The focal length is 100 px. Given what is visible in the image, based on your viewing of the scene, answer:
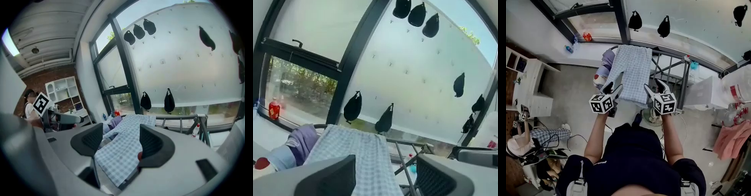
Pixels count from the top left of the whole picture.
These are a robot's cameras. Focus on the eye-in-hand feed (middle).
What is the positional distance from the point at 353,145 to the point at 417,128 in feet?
2.588

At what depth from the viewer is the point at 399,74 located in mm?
831

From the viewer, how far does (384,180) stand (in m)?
0.266

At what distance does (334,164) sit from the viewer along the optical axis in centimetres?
6.5

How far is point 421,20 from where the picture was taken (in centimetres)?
70.8

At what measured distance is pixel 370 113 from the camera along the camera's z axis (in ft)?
2.927

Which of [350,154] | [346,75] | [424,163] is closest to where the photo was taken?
[424,163]

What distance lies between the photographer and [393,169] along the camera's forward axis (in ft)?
2.941

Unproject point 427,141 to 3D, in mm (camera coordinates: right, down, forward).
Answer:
(620, 526, 1056)

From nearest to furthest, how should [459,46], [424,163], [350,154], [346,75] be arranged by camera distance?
[424,163], [350,154], [346,75], [459,46]

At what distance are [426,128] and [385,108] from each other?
0.519 m

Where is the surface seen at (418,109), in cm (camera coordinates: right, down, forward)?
(41.0, 10.8, 92.1)

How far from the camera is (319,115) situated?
871mm

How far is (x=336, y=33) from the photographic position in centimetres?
67.4

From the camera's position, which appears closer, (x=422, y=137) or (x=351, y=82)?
(x=351, y=82)

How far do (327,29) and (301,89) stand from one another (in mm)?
522

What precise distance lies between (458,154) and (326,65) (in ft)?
2.721

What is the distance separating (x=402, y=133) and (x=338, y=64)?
2.857 ft

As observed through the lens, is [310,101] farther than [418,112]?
No

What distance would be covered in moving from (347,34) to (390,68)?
413 mm

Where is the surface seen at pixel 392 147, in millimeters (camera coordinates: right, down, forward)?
(186, 566, 1061)

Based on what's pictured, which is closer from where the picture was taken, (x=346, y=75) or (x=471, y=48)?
(x=346, y=75)

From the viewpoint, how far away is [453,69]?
84.8cm
